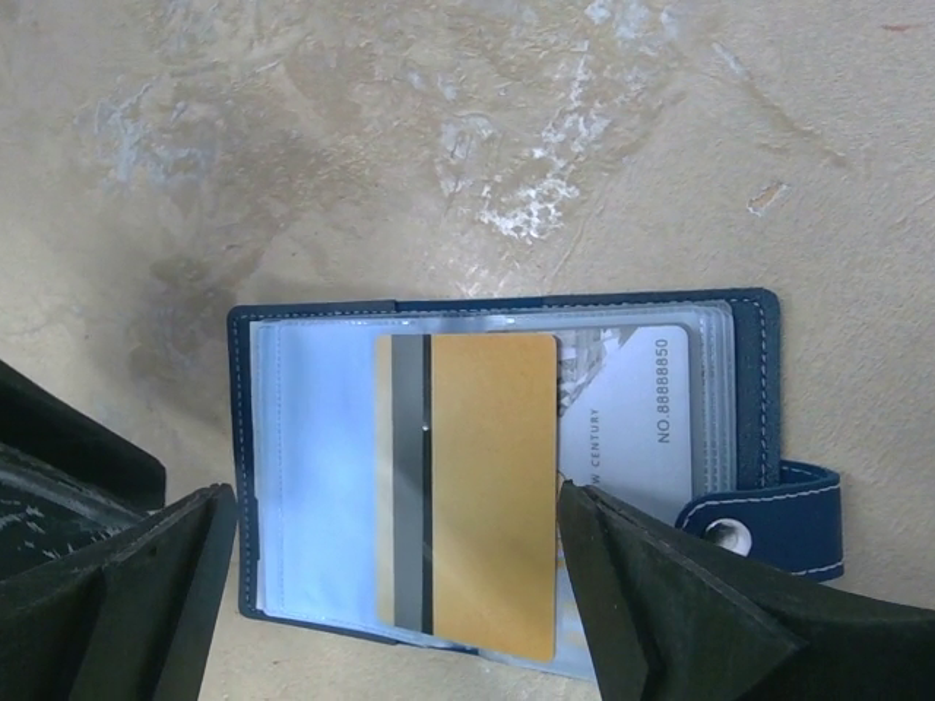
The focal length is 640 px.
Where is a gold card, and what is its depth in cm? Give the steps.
Position in the image: (465, 386)
Edges: (466, 335), (466, 644)
Apparent size = 644 - 335 = 309 px
Physical size: about 8.5 cm
Distance = focal length * physical size / apparent size = 640 * 8.5 / 309 = 17.6 cm
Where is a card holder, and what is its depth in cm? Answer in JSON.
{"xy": [327, 606], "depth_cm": 19.2}
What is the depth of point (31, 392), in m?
0.18
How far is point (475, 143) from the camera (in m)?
0.19
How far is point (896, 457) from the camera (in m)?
0.14
